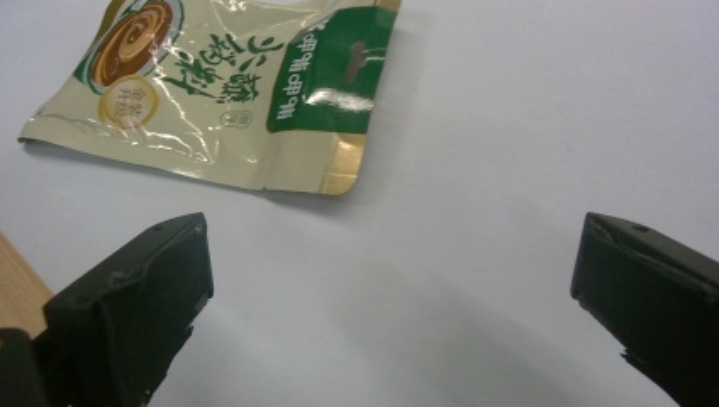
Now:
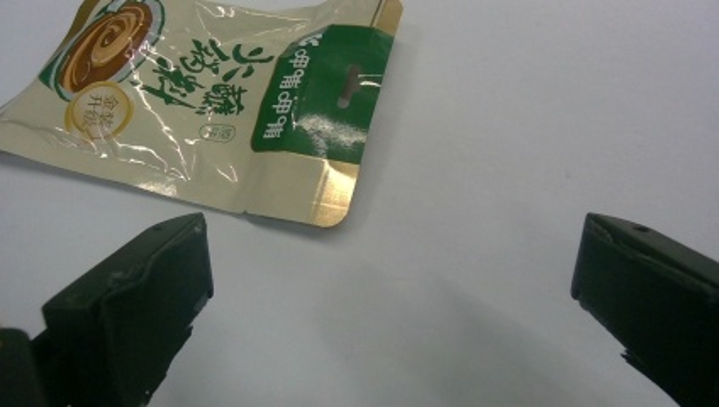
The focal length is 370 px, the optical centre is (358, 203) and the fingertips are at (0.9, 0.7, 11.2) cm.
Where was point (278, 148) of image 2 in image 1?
[291, 127]
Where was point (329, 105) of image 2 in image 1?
[337, 82]
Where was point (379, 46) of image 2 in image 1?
[381, 23]
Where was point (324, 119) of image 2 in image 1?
[332, 94]
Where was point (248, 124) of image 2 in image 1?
[263, 108]
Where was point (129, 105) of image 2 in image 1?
[156, 97]
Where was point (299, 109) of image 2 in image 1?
[309, 88]
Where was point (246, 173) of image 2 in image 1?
[263, 153]
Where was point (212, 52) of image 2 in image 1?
[229, 46]
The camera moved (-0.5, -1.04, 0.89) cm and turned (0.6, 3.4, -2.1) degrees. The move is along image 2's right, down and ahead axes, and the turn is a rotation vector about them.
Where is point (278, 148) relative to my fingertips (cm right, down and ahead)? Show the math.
Same point in image 1: (291, 127)
Lens distortion: small
Corrected for the turn = (291, 127) rotated by (-0.6, -3.4, 2.1) degrees = (271, 127)
Disparity in y = 127 - 148 = -21 px
Pixels from centre = 127 - 203 = -76 px
Depth = (focal length * move down - pixels from centre * move ahead) / disparity = (370 * (-1.04) - (-76) * 0.89) / (-21) = (-384.8 - (-67.64)) / (-21) = -317.16 / (-21) = 15.1 cm
Right of the camera = (x - centre x) * depth / focal length = (278 - 358) * 15.1 / 370 = -3.3 cm
Down from the camera = (y - centre y) * depth / focal length = (148 - 203) * 15.1 / 370 = -2.2 cm
Offset = (right, down, depth) - fingertips = (-3.3, -2.2, 15.1) - (0.9, 0.7, 11.2) = (-4.2, -2.9, 3.9) cm
Is that point where the fingertips would close? no
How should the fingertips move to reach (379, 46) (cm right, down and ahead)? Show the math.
Same point in image 1: (381, 23)
Lens distortion: small, but the parallax is too slight for a reliable depth
Depth ≈ 16.7 cm
Right of the camera = (x - centre x) * depth / focal length = (379 - 358) * 16.7 / 370 = 0.9 cm
Down from the camera = (y - centre y) * depth / focal length = (46 - 203) * 16.7 / 370 = -7.1 cm
Offset = (right, down, depth) - fingertips = (0.9, -7.1, 16.7) - (0.9, 0.7, 11.2) = (0.0, -7.8, 5.5) cm
Is that point where the fingertips would close? no
